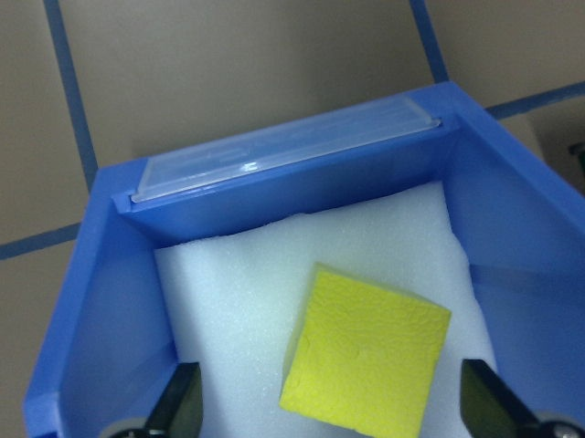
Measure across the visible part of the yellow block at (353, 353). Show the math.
Real size ~ 6.0 cm
Opposite edges: (299, 338), (433, 375)
Size in the image = sqrt((433 - 299)**2 + (375 - 338)**2) = 139 px
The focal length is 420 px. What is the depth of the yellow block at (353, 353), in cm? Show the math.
Depth = focal length * real size / size in the image = 420 * 6.0 / 139 = 18.1 cm
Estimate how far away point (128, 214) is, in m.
0.214
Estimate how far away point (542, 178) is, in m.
0.167
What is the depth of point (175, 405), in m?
0.114
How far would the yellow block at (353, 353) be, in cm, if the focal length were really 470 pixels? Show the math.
Depth = focal length * real size / size in the image = 470 * 6.0 / 139 = 20.3 cm
